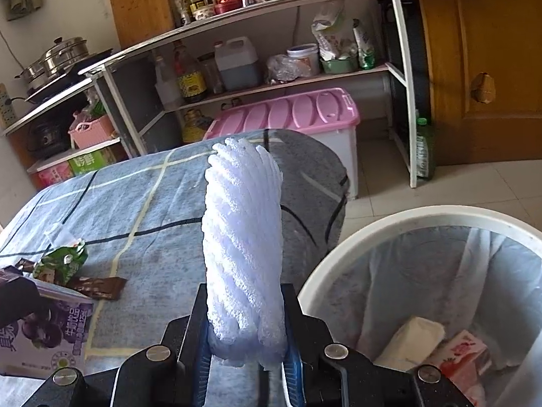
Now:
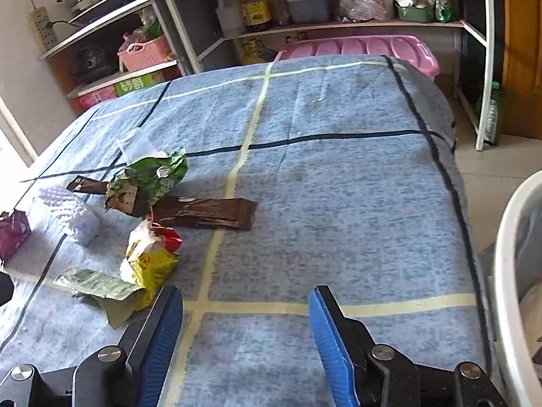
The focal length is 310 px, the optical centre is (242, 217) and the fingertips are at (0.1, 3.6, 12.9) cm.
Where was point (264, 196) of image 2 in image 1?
[132, 275]
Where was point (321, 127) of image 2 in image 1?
[185, 213]
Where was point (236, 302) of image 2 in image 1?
[104, 348]
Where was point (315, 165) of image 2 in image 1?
[168, 248]
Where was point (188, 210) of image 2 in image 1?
[86, 286]
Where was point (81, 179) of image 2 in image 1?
[23, 261]
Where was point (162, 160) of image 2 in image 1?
[72, 248]
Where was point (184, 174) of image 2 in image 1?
[85, 259]
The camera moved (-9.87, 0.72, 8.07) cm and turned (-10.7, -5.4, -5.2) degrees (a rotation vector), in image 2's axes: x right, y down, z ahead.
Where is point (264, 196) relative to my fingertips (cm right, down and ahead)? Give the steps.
In image 1: (132, 275)
Lens distortion: too large to triangulate
Depth ~ 22.1 cm
Right of the camera = (x - centre x) * depth / focal length = (264 - 242) * 22.1 / 310 = 1.6 cm
Down from the camera = (y - centre y) * depth / focal length = (196 - 217) * 22.1 / 310 = -1.5 cm
Offset = (right, down, depth) - fingertips = (1.6, -1.5, 22.1) - (0.1, 3.6, 12.9) = (1.5, -5.1, 9.2) cm
Between the fingers? no
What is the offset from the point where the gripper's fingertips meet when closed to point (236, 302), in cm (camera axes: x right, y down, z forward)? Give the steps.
In image 1: (104, 348)
Lens distortion: too large to triangulate
Depth ~ 17.2 cm
Right of the camera = (x - centre x) * depth / focal length = (236 - 242) * 17.2 / 310 = -0.3 cm
Down from the camera = (y - centre y) * depth / focal length = (302 - 217) * 17.2 / 310 = 4.7 cm
Offset = (right, down, depth) - fingertips = (-0.3, 4.7, 17.2) - (0.1, 3.6, 12.9) = (-0.4, 1.1, 4.3) cm
Between the fingers? no
